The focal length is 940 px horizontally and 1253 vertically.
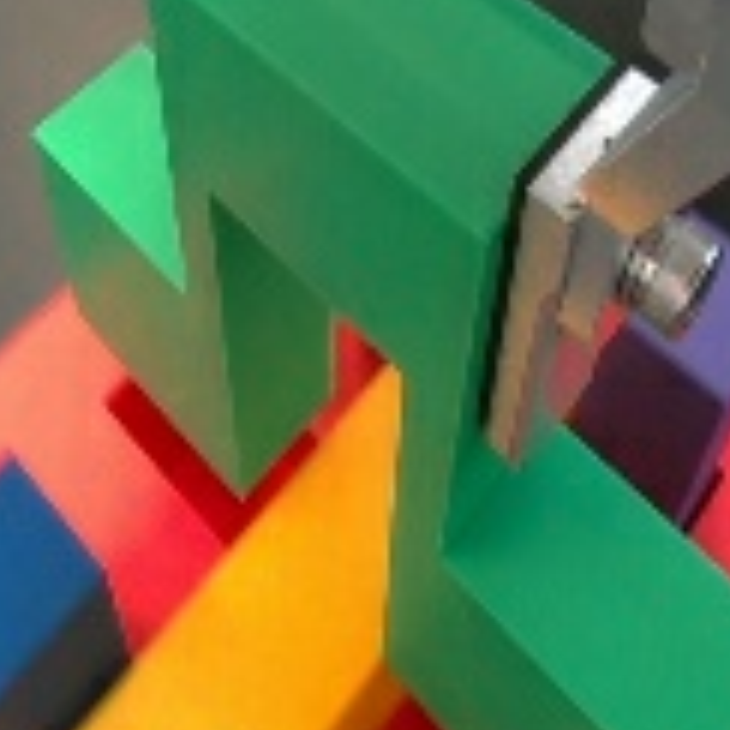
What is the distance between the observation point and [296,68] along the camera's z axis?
12.6 cm

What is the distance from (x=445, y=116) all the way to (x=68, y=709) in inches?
4.64

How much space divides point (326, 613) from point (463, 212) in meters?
0.099

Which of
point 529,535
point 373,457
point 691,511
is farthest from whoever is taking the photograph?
point 691,511

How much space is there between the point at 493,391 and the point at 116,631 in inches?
3.61

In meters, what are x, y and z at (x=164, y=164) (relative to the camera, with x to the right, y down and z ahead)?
(-0.042, -0.031, 0.196)

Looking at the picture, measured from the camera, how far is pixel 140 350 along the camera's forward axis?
8.33 inches

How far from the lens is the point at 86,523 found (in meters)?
0.234

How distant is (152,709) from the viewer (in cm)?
18.3

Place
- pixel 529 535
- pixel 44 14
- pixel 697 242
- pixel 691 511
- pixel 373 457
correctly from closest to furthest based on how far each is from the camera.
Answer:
pixel 697 242
pixel 529 535
pixel 373 457
pixel 691 511
pixel 44 14

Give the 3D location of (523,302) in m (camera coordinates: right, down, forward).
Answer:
(0.020, -0.006, 0.120)

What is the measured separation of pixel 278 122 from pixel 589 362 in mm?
52

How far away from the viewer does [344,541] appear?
20.3 cm

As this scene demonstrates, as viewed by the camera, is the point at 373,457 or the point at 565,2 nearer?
the point at 373,457

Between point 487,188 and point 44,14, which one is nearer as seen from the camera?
point 487,188

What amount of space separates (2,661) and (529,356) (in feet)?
0.329

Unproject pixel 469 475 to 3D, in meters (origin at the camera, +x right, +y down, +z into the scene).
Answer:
(0.016, 0.013, 0.147)

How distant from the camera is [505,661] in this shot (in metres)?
0.155

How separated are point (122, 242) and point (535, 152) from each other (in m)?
0.100

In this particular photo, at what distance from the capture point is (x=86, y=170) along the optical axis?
194 millimetres

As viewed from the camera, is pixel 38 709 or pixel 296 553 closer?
pixel 38 709

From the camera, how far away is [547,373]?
0.130 metres

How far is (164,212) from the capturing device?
0.189 metres
